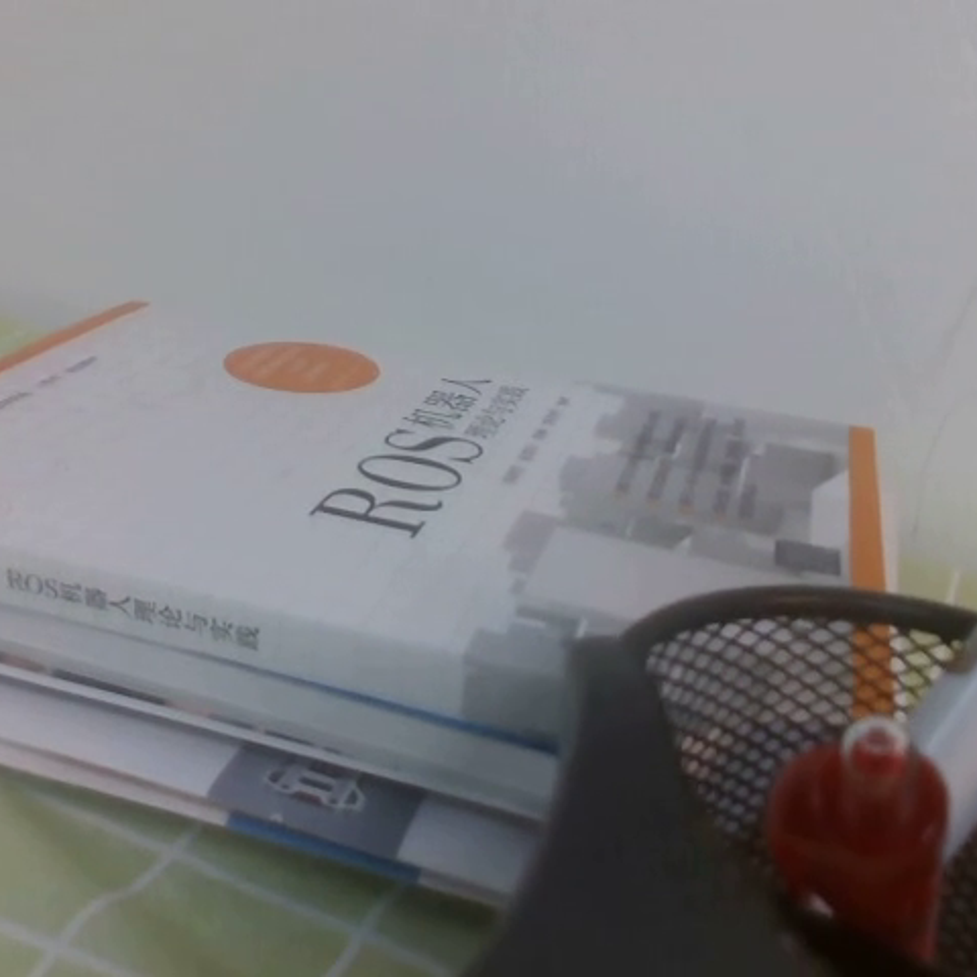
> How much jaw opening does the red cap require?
0.016 m.
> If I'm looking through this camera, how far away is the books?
0.291 m.
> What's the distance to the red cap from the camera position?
0.110 m.
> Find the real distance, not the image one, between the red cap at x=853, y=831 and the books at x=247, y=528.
0.196 m.
